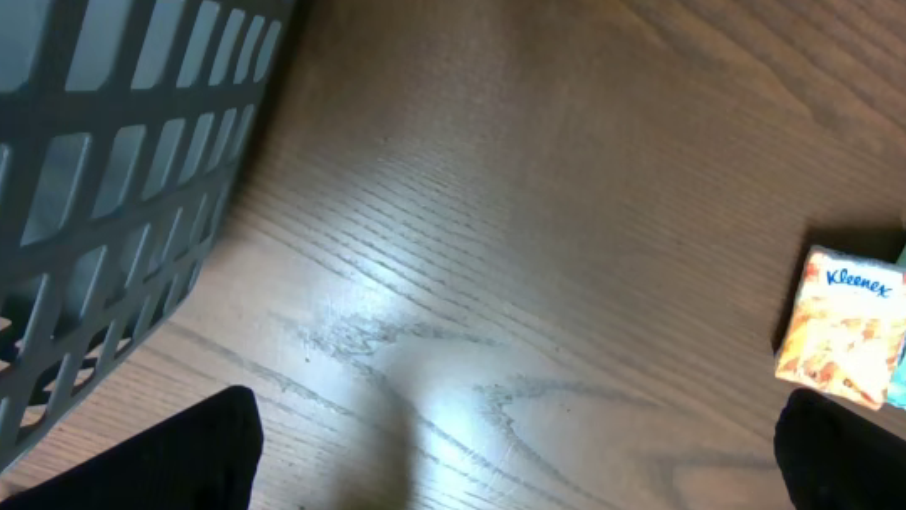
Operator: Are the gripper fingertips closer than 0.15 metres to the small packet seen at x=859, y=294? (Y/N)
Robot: N
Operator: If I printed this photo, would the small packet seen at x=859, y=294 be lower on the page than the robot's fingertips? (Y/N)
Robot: N
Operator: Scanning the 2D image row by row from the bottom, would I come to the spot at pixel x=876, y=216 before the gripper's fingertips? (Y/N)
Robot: N
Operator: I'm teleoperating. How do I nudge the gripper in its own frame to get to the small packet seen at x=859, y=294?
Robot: right by 0.179 metres; down by 0.083 metres; forward by 0.166 metres
